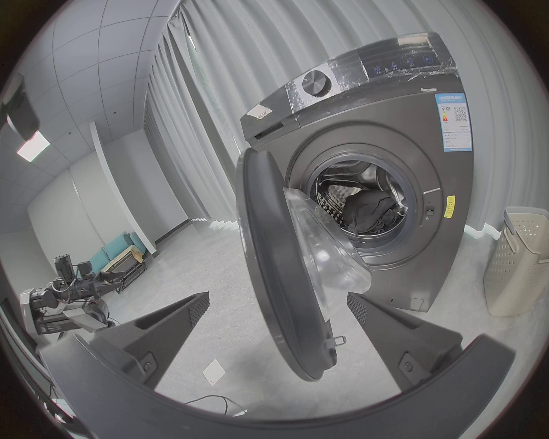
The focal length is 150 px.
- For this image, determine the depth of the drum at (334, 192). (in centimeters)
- It's about 70 centimeters away.
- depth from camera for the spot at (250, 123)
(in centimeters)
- It's about 42 centimeters away.
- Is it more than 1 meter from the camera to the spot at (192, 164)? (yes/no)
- Yes
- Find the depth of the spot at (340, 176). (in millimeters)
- 632 millimeters from the camera.
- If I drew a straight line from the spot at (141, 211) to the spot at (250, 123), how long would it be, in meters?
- It comes to 3.69 meters.
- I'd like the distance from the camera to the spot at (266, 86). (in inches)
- Its depth is about 31 inches.
